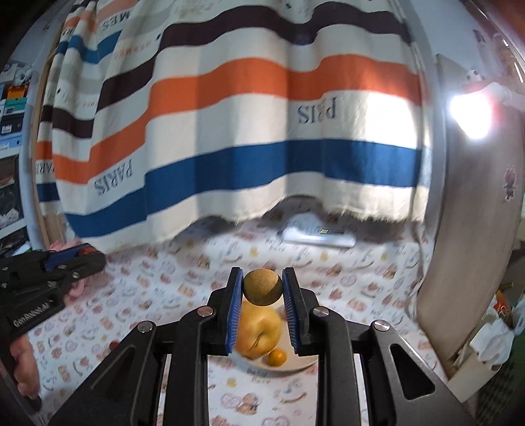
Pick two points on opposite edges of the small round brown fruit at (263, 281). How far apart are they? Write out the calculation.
Physical size ~ 2.3 cm
Edges: (263, 268), (263, 306)
Size in pixels = 306 - 268 = 38 px
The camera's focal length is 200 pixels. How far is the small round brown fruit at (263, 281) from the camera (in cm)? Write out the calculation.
Distance from the camera = focal length * physical size / size in pixels = 200 * 2.3 / 38 = 12.1 cm
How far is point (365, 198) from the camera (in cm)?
27.3
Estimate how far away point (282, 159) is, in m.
0.345
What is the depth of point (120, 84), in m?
0.265
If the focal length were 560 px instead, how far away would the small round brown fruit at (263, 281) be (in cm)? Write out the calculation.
Distance from the camera = focal length * physical size / size in pixels = 560 * 2.3 / 38 = 33.9 cm
